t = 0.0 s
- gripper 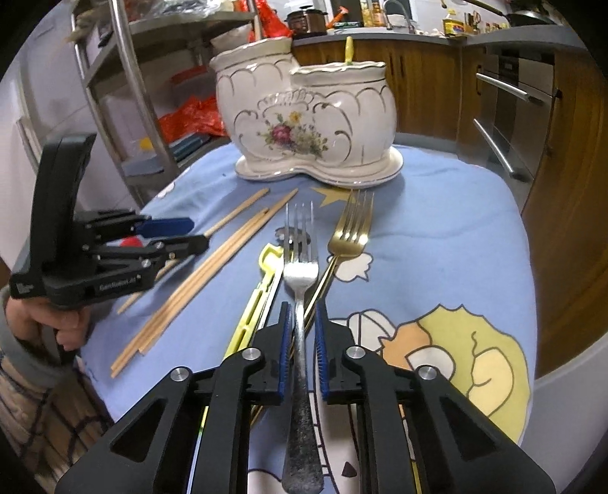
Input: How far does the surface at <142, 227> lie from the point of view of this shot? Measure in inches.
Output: 6.7 inches.
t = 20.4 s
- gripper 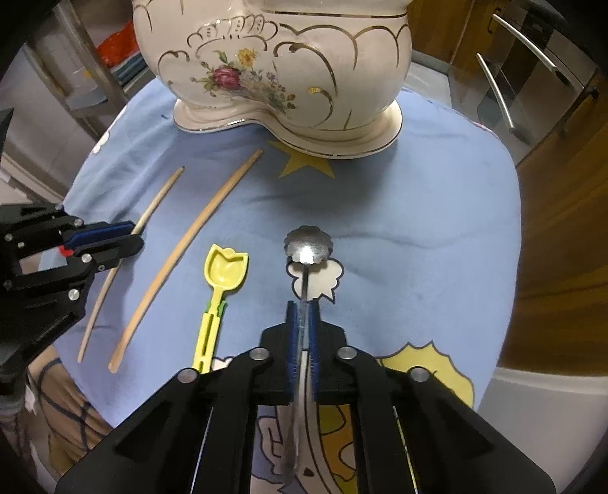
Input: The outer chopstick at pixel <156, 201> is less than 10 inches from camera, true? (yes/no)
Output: Yes.
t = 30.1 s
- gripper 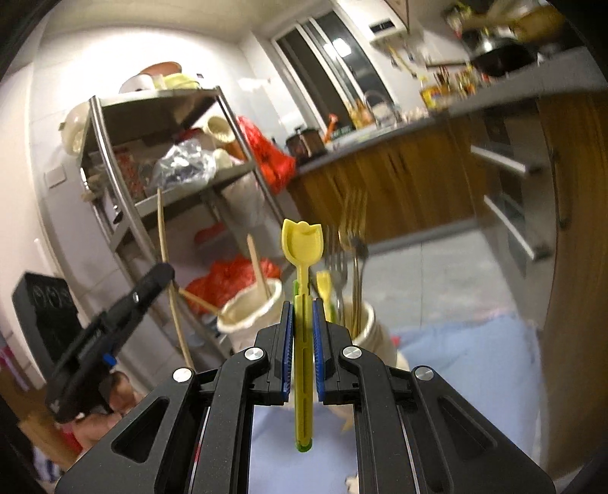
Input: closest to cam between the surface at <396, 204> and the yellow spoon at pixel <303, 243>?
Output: The yellow spoon at pixel <303, 243>.
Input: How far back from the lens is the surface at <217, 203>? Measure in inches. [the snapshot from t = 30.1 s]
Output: 43.5 inches.
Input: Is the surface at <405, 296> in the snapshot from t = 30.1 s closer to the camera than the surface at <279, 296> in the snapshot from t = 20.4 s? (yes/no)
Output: No.
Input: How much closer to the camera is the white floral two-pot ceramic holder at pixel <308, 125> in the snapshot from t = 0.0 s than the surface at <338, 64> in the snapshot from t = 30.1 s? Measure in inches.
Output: 57.1 inches.
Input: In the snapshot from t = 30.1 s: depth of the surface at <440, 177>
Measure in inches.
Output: 47.4 inches.
